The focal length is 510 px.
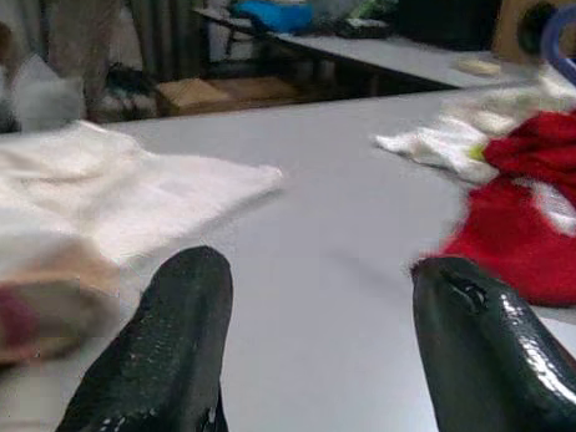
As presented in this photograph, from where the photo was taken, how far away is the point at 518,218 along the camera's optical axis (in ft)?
1.41

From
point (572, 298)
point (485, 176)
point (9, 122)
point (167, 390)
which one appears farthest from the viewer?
point (9, 122)

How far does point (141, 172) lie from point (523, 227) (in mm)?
354

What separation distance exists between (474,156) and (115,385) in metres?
0.58

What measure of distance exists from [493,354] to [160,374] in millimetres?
43

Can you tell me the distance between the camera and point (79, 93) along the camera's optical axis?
1.13 meters

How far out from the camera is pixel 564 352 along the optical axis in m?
0.07

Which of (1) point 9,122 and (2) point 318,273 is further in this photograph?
(1) point 9,122

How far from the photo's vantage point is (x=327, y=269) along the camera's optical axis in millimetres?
390

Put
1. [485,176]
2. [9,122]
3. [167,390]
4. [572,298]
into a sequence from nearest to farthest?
[167,390] → [572,298] → [485,176] → [9,122]

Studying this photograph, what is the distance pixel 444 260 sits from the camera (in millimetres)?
89

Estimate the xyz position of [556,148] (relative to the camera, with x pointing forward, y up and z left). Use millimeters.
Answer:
(481, 63, -252)

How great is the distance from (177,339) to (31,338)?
22.0 cm

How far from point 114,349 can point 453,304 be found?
0.166 ft

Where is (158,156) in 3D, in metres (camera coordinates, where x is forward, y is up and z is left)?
(0.548, 0.063, 0.139)

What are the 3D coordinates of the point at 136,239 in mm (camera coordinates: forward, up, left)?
(399, -19, 119)

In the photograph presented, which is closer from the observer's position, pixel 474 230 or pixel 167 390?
pixel 167 390

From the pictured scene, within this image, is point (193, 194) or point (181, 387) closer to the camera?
point (181, 387)

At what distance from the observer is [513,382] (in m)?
0.06

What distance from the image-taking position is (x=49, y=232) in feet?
0.98

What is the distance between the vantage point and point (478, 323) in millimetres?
72

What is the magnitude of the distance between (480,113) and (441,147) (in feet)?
0.51

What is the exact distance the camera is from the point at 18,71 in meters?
1.13
